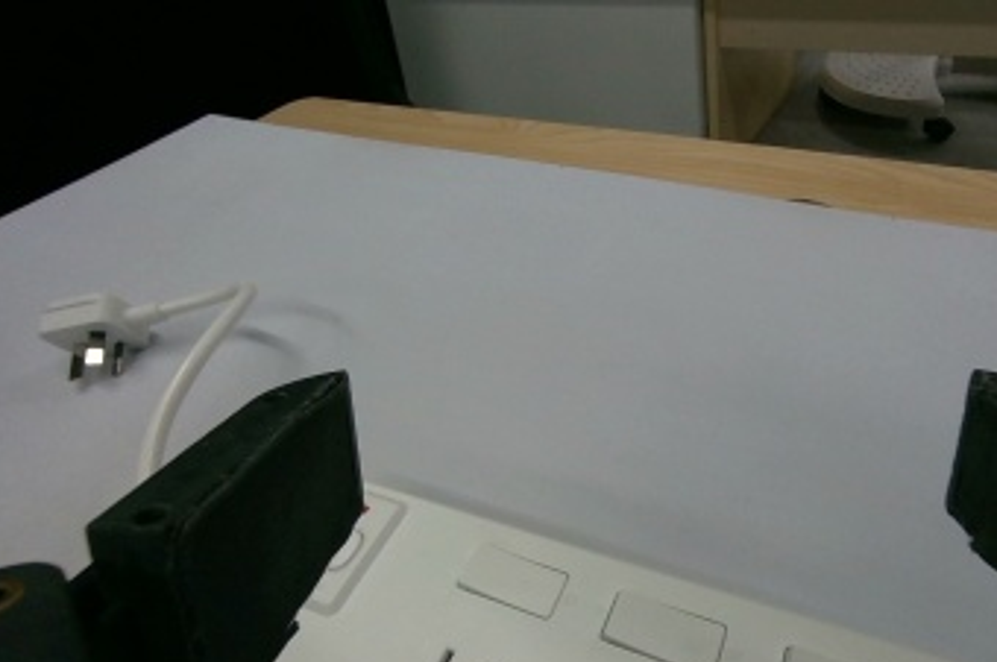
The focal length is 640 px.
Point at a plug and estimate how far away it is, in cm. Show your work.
Location: (95, 329)
Edge pixels: (91, 294), (101, 369)
Size in pixels = √((101 - 91)² + (369 - 294)²) = 76 px
Real size ≈ 3.7 cm
Distance from the camera = focal length × real size / size in pixels = 640 × 3.7 / 76 = 31.2 cm
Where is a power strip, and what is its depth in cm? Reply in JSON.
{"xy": [467, 610], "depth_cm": 17.1}
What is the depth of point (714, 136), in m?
1.429
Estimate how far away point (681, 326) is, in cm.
27.8
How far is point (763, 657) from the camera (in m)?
0.151
